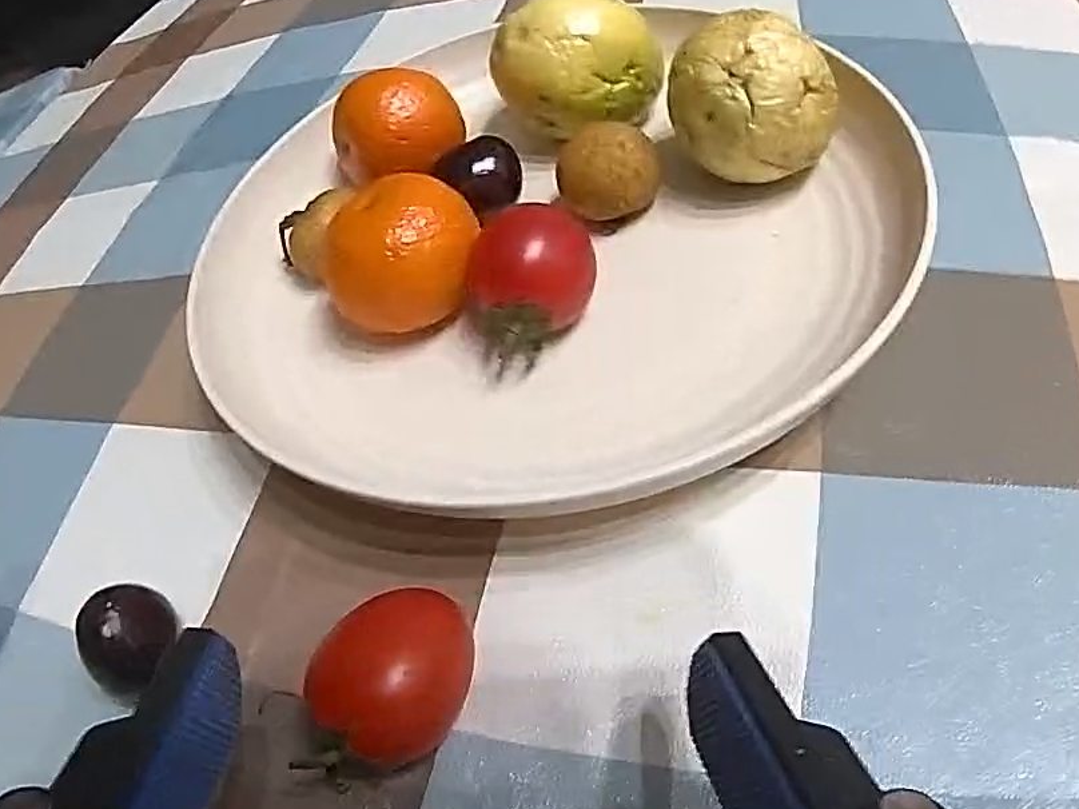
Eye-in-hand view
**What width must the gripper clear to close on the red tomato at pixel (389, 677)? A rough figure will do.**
about 3 cm

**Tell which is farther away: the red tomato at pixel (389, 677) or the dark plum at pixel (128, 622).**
the dark plum

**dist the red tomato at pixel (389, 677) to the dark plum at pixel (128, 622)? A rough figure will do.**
about 7 cm

